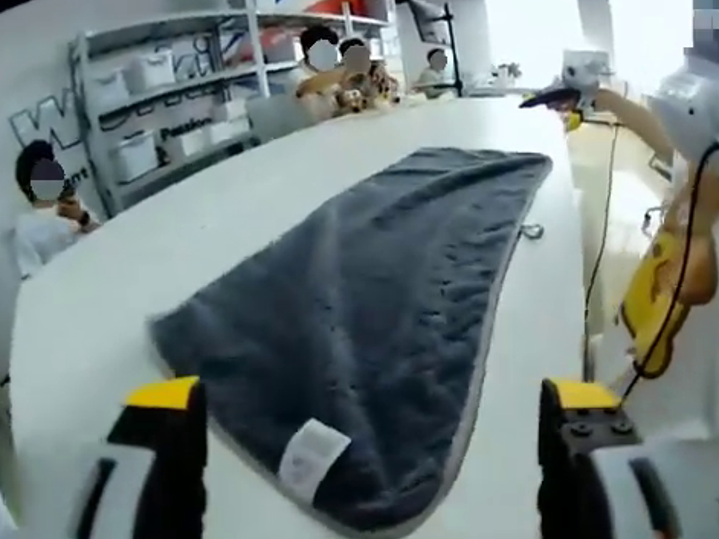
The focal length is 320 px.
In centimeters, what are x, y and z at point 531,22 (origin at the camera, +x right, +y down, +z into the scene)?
(297.4, -429.1, 376.9)

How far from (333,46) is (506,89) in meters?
2.48

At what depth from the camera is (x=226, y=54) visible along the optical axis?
250.2 centimetres

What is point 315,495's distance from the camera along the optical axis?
159mm

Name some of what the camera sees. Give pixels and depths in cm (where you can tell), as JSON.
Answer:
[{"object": "cable", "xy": [603, 237]}, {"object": "white table", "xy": [106, 313]}, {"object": "dark grey towel", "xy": [365, 298], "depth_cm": 29.0}]

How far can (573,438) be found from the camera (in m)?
0.06

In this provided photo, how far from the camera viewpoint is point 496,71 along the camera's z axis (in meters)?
2.93

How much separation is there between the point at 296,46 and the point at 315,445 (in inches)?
134.77

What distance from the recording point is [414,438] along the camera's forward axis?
0.18m

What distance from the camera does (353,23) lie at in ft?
11.15

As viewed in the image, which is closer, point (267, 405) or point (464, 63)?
point (267, 405)

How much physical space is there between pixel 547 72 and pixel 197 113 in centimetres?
552.8

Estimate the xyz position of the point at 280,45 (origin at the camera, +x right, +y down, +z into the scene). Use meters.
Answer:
(-0.870, -2.245, 2.627)

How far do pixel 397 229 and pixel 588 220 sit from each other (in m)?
2.12

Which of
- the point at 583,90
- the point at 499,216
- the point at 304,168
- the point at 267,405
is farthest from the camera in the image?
the point at 304,168

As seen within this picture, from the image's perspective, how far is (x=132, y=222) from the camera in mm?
729

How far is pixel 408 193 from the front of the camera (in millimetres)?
476

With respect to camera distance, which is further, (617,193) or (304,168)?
(617,193)
